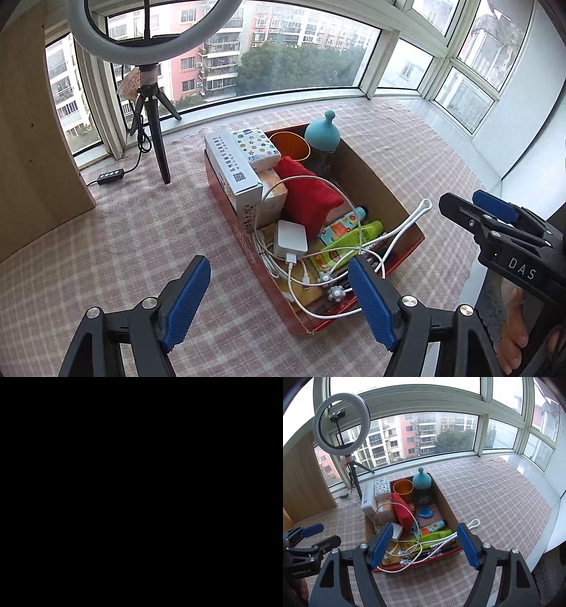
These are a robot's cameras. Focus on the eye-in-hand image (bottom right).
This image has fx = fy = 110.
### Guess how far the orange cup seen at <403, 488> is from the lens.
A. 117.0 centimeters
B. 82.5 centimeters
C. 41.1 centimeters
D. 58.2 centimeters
C. 41.1 centimeters

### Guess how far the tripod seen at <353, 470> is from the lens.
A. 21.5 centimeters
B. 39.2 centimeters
B. 39.2 centimeters

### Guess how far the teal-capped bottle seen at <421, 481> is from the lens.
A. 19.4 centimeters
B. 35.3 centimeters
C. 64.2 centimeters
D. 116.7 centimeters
B. 35.3 centimeters

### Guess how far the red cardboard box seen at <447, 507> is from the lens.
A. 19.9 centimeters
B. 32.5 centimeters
B. 32.5 centimeters

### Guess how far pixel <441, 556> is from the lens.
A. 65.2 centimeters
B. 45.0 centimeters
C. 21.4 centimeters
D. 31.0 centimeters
C. 21.4 centimeters

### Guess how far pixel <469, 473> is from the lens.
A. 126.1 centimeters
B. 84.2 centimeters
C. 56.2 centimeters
C. 56.2 centimeters

